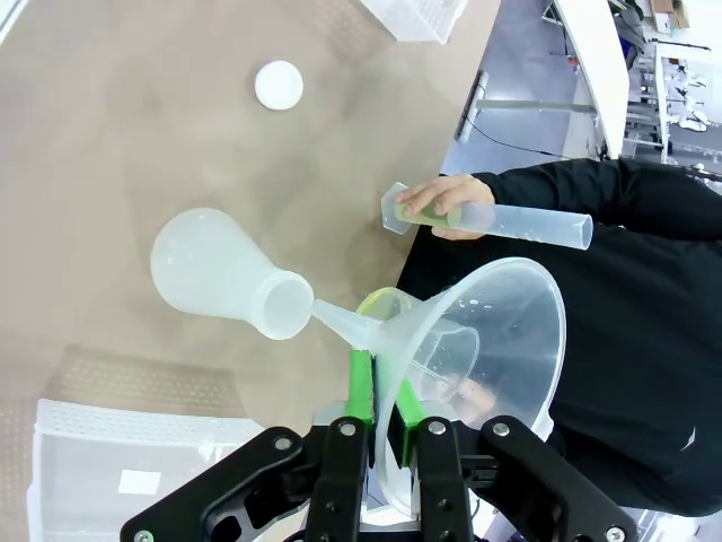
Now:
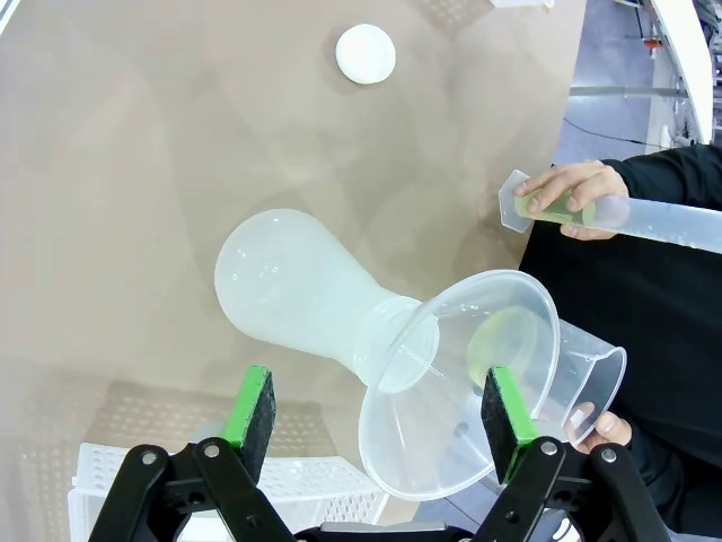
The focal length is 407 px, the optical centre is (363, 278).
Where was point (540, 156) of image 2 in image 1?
[428, 169]
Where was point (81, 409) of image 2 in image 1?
[41, 369]
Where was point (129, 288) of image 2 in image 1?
[84, 268]
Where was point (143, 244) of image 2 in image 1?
[97, 233]
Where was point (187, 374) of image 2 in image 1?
[127, 340]
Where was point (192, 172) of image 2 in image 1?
[137, 177]
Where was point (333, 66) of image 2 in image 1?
[252, 95]
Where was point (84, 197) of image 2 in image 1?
[53, 193]
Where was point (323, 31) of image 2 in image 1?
[246, 65]
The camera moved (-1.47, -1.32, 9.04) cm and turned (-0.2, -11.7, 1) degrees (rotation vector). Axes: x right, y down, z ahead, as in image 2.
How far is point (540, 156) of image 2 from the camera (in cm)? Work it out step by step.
In image 1: (428, 169)
Lens distortion: too large to triangulate
Estimated depth ≈ 48.5 cm
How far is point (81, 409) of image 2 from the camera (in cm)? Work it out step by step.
In image 1: (41, 369)
Lens distortion: too large to triangulate
Estimated depth ≈ 25.2 cm
